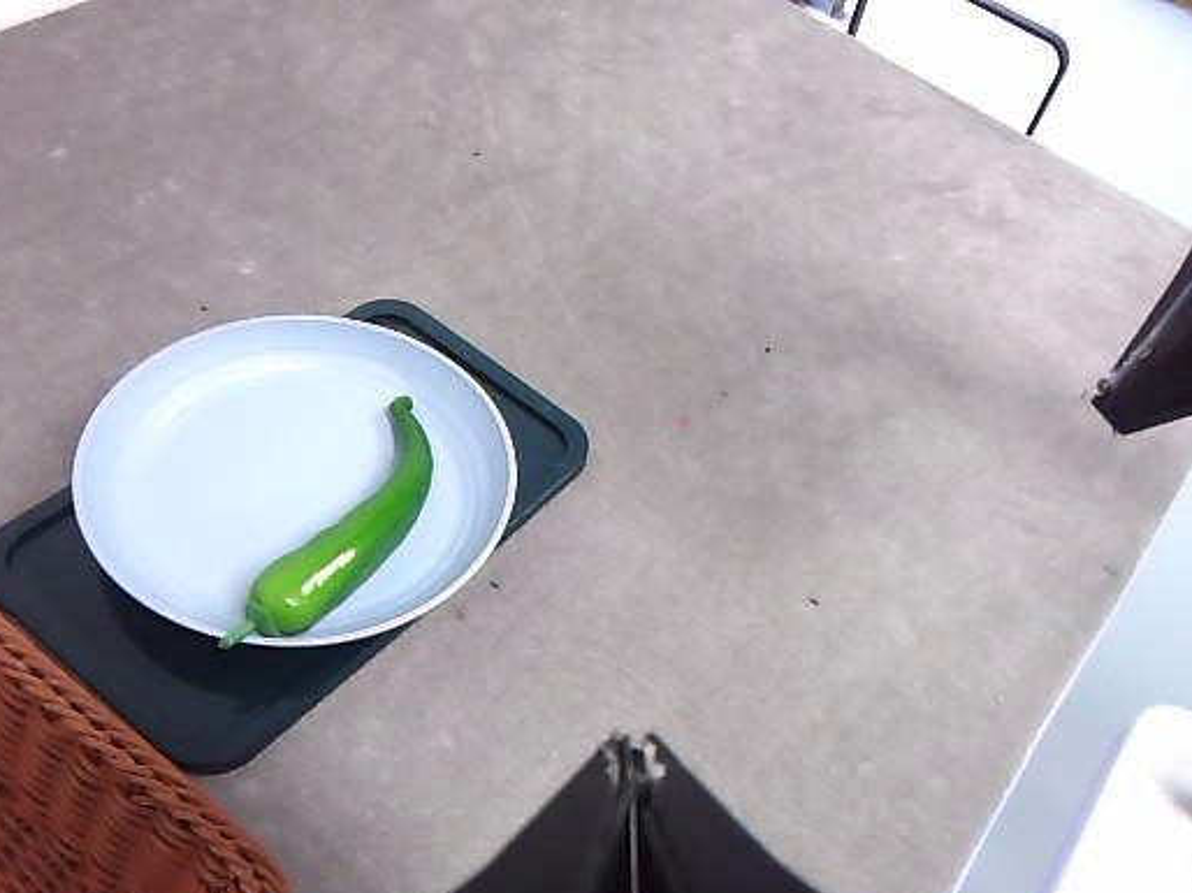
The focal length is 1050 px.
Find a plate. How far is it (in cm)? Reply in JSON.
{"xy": [237, 441], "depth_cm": 53.4}
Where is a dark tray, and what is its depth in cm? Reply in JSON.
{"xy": [207, 706], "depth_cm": 45.3}
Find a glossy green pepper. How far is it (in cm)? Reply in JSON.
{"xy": [321, 574], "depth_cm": 46.6}
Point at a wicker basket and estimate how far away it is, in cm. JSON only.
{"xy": [47, 852], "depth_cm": 40.3}
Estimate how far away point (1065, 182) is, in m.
0.817
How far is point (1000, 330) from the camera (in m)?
0.703
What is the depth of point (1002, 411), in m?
0.658
